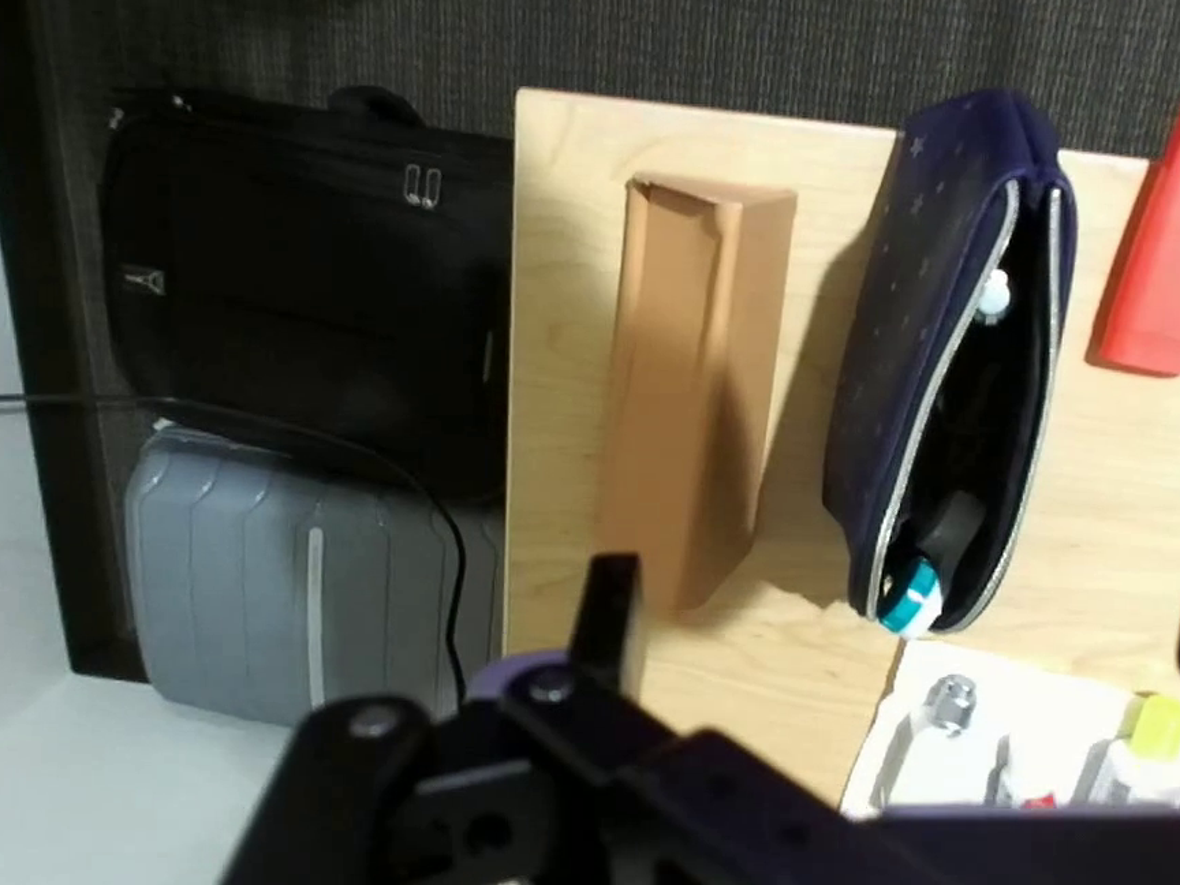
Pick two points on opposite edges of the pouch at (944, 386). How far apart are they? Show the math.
Physical size ≈ 18.0 cm
Endpoints: (902, 594), (1005, 90)
Size in the image = sqrt((1005 - 902)^2 + (594 - 90)^2) = 514 px
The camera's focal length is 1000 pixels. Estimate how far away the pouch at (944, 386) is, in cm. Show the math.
Distance = focal length * physical size / size in the image = 1000 * 18.0 / 514 = 35.0 cm
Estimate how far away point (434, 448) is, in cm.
102.0
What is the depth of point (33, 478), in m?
1.215
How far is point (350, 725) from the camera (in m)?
0.105
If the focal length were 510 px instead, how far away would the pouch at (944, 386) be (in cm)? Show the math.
Distance = focal length * physical size / size in the image = 510 * 18.0 / 514 = 17.9 cm
